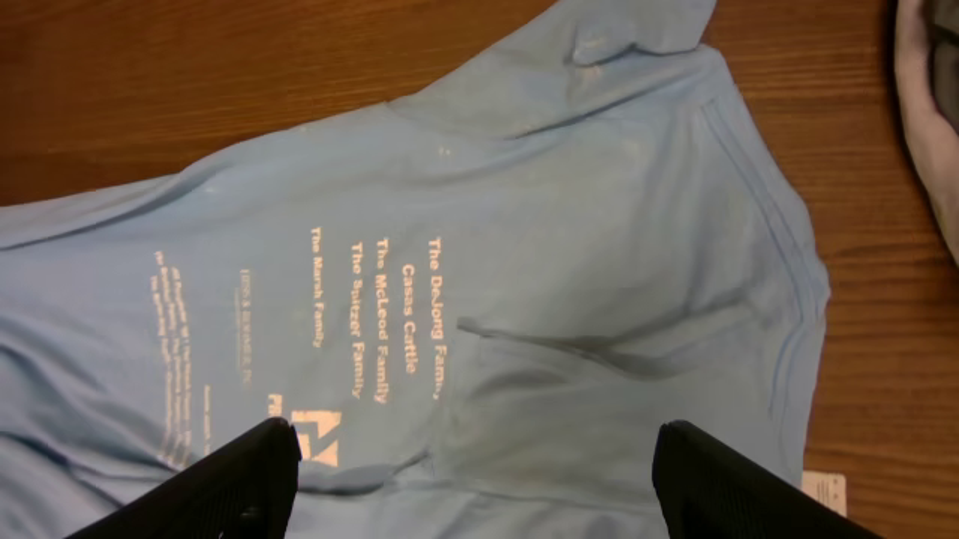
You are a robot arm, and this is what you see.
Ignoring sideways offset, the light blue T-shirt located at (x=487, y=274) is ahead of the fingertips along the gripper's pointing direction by 22.9 centimeters.
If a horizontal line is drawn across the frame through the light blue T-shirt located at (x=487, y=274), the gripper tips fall below it.
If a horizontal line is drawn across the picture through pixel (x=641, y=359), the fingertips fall below it.
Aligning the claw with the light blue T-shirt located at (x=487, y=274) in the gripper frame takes 0.7 centimeters to the right and 7.1 centimeters down.
